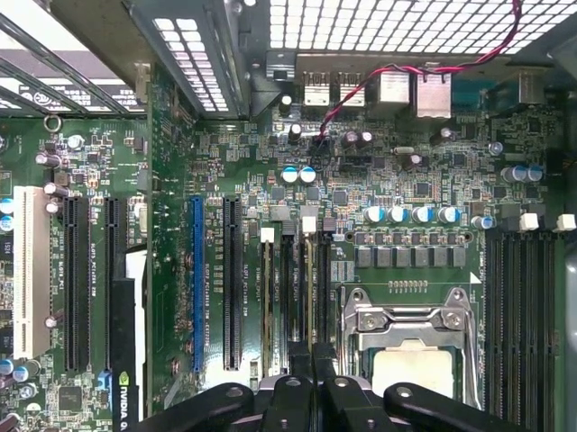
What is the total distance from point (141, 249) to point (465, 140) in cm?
17.6

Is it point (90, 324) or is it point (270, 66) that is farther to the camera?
point (90, 324)

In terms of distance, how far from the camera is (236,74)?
0.448 feet

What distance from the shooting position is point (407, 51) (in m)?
0.159

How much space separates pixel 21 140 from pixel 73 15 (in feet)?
0.416

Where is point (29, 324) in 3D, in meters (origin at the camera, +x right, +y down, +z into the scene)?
(-0.127, 0.051, 0.173)

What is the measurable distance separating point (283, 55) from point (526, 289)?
0.179m

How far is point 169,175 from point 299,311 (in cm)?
9.6

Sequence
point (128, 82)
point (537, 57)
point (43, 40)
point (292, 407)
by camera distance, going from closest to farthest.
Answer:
1. point (292, 407)
2. point (43, 40)
3. point (128, 82)
4. point (537, 57)

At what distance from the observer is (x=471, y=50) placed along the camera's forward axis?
15.7 cm

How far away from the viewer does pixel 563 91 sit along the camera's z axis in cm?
19.8

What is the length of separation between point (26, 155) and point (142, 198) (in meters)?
0.066

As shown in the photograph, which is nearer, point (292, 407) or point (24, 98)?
point (292, 407)

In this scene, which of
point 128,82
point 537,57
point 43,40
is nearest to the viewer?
point 43,40

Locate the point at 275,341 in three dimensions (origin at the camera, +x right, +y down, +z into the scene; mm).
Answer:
(-6, 63, 188)

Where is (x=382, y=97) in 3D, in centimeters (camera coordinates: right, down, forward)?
(4.5, -5.8, 16.8)

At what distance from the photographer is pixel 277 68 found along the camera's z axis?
0.548 ft

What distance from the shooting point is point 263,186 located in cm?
19.3

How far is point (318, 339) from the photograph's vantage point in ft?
0.627

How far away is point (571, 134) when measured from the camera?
0.643 ft

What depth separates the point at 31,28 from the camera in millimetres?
106

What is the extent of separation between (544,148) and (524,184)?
0.078 ft

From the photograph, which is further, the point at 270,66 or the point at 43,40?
the point at 270,66
